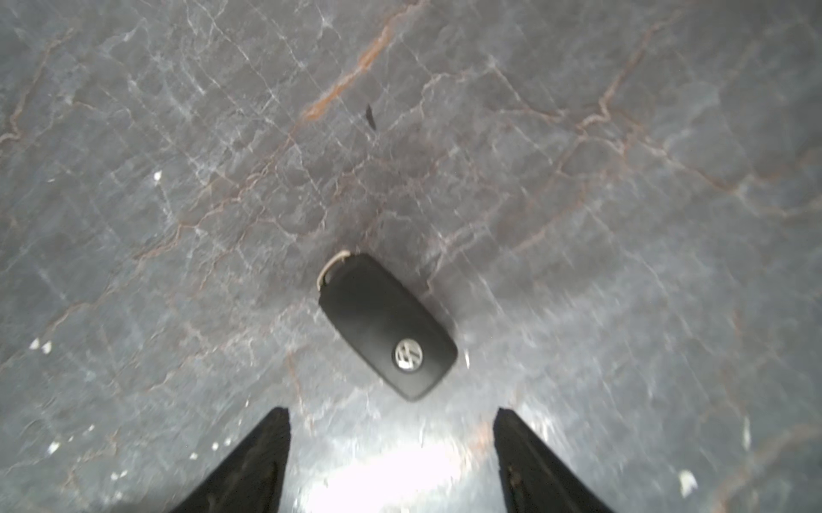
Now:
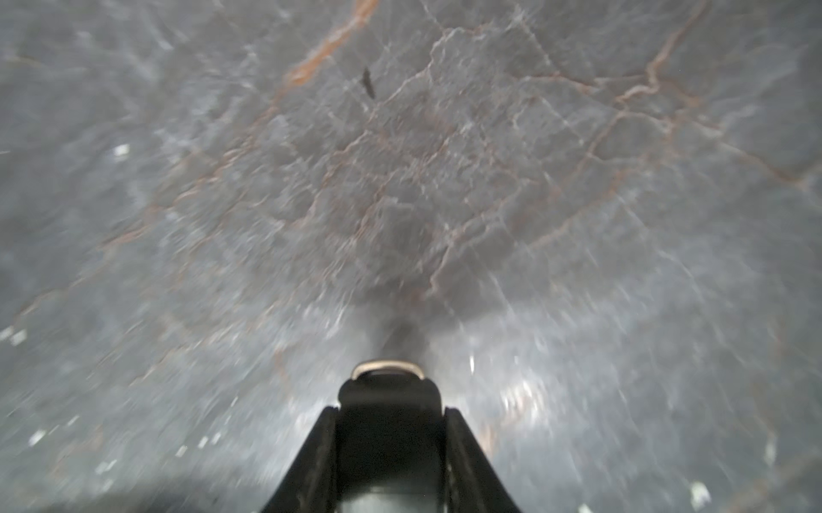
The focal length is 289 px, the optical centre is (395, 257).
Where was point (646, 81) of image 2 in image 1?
[599, 111]
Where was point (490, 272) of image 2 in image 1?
[480, 274]
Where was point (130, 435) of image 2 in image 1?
[145, 442]
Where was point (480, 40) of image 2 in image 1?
[462, 82]
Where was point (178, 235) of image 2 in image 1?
[203, 249]
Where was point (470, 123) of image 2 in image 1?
[457, 148]
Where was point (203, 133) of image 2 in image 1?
[229, 160]
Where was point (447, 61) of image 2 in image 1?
[436, 99]
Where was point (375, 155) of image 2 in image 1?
[377, 176]
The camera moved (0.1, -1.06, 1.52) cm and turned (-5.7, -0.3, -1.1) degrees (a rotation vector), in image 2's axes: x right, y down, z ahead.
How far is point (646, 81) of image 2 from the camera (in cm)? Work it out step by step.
Same point in image 1: (599, 111)
Lens distortion: small, but non-square pixels can throw off triangulation
Estimated depth: about 10.2 cm
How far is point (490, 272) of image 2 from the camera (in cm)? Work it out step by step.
Same point in image 1: (480, 274)
Lens distortion: small
With the camera's turn undone = (480, 274) rotated by (5.7, 0.3, 1.1) degrees = (481, 247)
Disparity in y = 247 - 272 = -25 px
Pixels from centre = 247 - 257 = -10 px
Depth = (focal length * move down - pixels from centre * move ahead) / disparity = (289 * (-1.06) - (-10) * 1.52) / (-25) = (-306.34 - (-15.2)) / (-25) = -291.14 / (-25) = 11.6 cm
